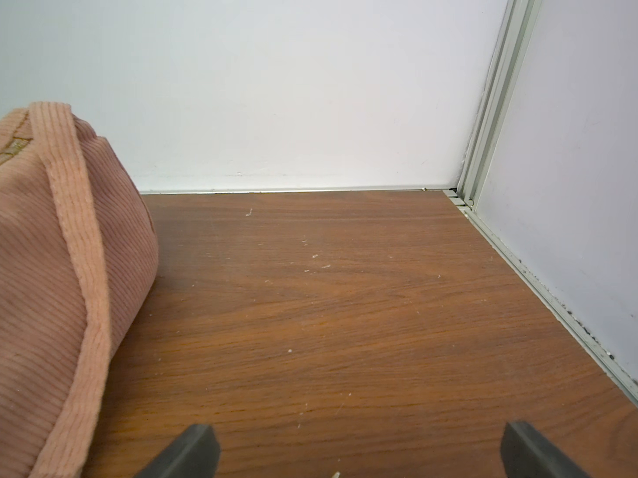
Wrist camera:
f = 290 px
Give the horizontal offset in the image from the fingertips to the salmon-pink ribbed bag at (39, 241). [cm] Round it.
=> 18 to the left
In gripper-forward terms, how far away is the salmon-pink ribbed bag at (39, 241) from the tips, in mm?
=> 91
